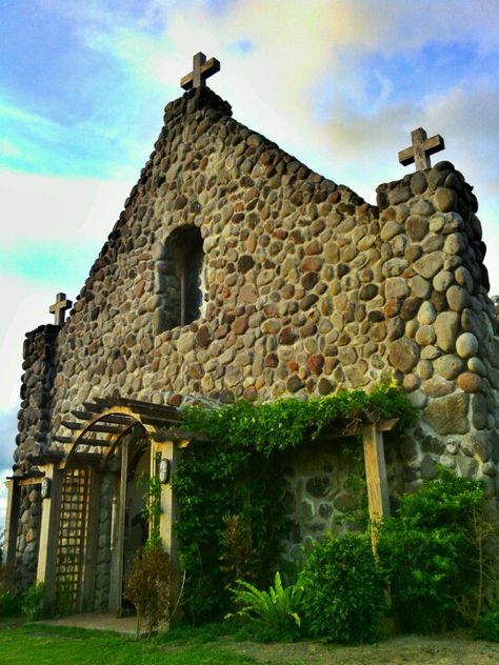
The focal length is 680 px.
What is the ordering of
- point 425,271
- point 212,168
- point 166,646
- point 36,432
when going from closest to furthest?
point 166,646, point 425,271, point 212,168, point 36,432

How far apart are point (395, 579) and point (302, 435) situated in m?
1.94

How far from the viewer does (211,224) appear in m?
11.1

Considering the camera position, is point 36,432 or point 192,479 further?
point 36,432

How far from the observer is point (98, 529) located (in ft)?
36.6

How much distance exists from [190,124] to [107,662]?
8952 millimetres

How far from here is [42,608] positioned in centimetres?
992

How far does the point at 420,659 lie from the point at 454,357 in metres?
3.27

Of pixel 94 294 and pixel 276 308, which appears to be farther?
pixel 94 294

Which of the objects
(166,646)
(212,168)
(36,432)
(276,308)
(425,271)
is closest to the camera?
(166,646)

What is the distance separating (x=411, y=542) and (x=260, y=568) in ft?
7.69

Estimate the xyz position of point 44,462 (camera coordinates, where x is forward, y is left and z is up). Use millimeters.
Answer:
(10664, 3200, -2032)

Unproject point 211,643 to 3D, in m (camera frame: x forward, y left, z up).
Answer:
(6.80, 0.38, -3.10)

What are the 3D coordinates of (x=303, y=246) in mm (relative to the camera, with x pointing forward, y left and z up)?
(9570, -760, 1203)

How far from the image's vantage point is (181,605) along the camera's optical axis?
7.77 metres

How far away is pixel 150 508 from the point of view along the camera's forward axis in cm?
835

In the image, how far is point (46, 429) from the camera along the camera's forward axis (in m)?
13.4

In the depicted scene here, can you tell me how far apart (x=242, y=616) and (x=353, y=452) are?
2.28 m

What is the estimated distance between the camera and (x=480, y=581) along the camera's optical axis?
21.9ft

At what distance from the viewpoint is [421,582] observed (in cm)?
659

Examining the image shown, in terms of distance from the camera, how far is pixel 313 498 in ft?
27.9

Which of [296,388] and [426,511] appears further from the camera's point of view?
[296,388]

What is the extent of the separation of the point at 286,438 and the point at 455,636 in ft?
8.90
